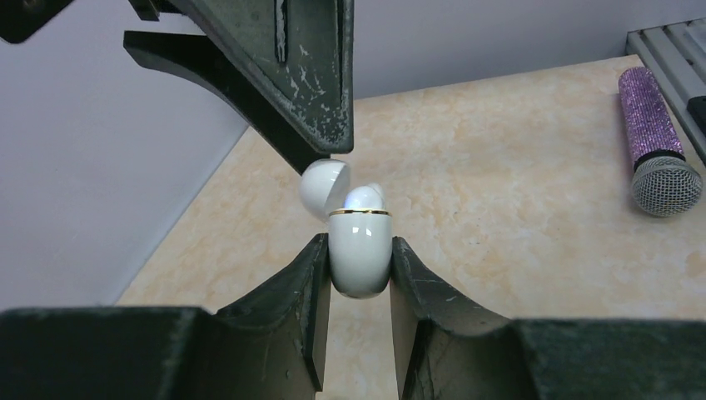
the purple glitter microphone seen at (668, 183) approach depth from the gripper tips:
13.6 cm.
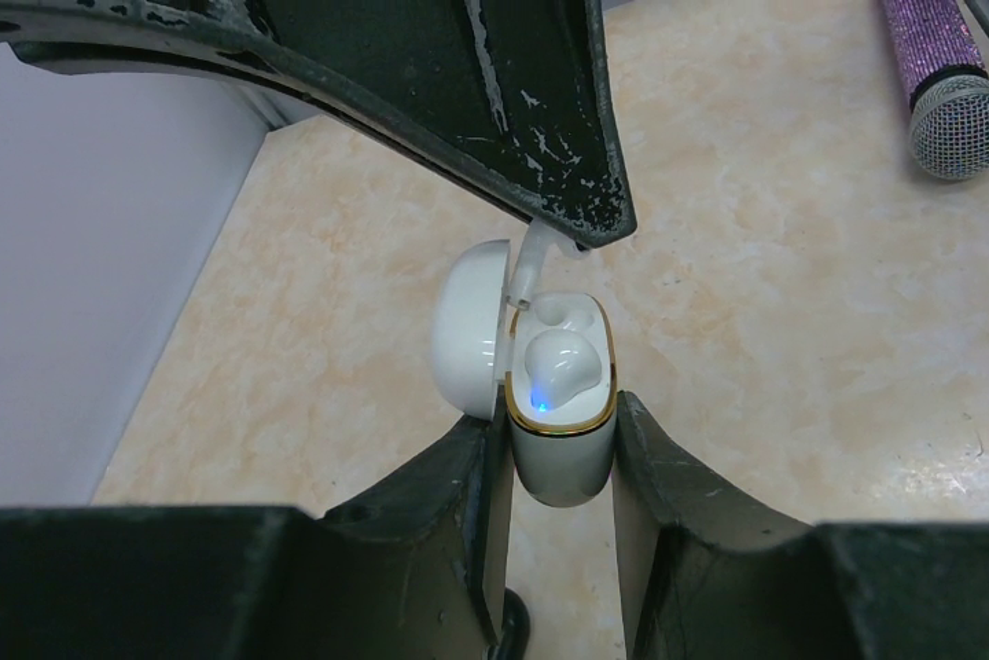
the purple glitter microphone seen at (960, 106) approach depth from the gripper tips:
21.2 cm.
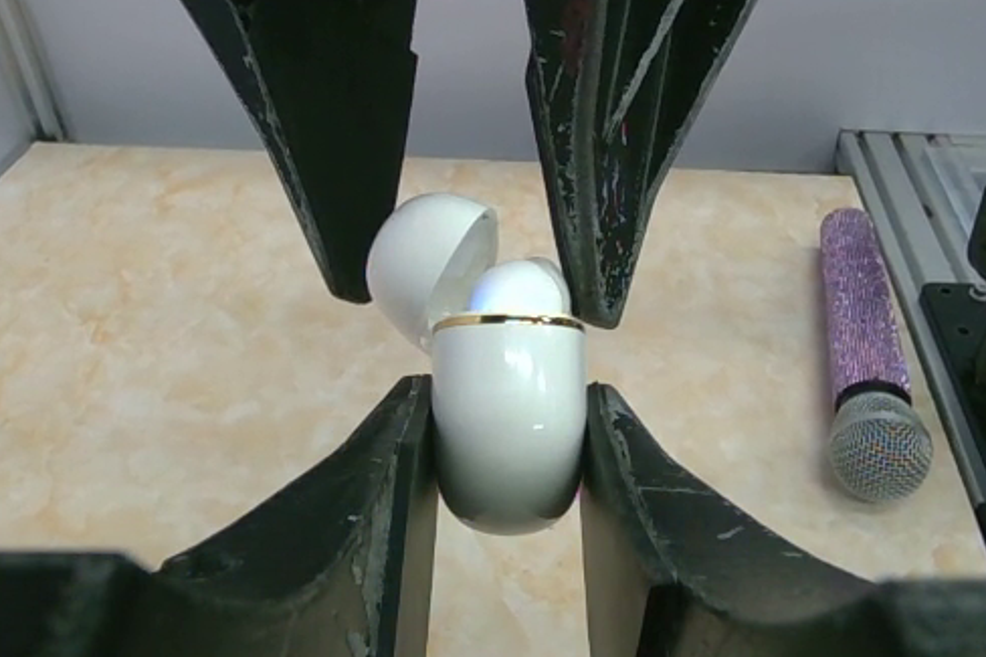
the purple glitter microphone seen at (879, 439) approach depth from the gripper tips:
14.7 cm.
